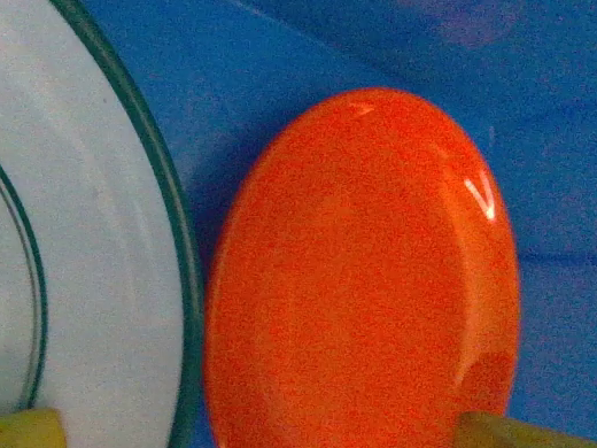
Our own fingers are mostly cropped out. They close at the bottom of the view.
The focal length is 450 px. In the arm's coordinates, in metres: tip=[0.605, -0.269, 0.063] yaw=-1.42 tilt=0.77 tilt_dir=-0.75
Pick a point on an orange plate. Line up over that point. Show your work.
Orange plate: pixel (363, 299)
Spot straight below the gripper: (218, 414)
Gap right in the image: about 0.064 m
Gap up in the image: about 0.023 m
Image right, in the arm's axes = (cos(yaw), sin(yaw)) = (cos(-1.42), sin(-1.42)) = (0.150, -0.989)
Image up, in the arm's axes = (-sin(yaw), cos(yaw)) = (0.989, 0.150)
Move = gap right * image right + gap up * image up = 0.064 * (0.150, -0.989) + 0.023 * (0.989, 0.150) = (0.032, -0.060) m
New position = tip + move = (0.605, -0.269) + (0.032, -0.060) = (0.637, -0.329) m
Length of the move = sqrt(0.032^2 + (-0.060)^2) = 0.068 m
Lined up before the move (within 0.02 m)? 0.068 >= 0.02, so no
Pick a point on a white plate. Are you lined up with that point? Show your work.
White plate: pixel (41, 276)
Spot straight below the gripper: (218, 414)
Gap right in the image: about -0.036 m
Gap up in the image: about 0.033 m
Image right, in the arm's axes = (cos(yaw), sin(yaw)) = (cos(-1.42), sin(-1.42)) = (0.150, -0.989)
Image up, in the arm's axes = (-sin(yaw), cos(yaw)) = (0.989, 0.150)
Move = gap right * image right + gap up * image up = -0.036 * (0.150, -0.989) + 0.033 * (0.989, 0.150) = (0.027, 0.041) m
New position = tip + move = (0.605, -0.269) + (0.027, 0.041) = (0.632, -0.228) m
Length of the move = sqrt(0.027^2 + 0.041^2) = 0.049 m
Lined up (within 0.02 m)? 0.049 >= 0.02, so no
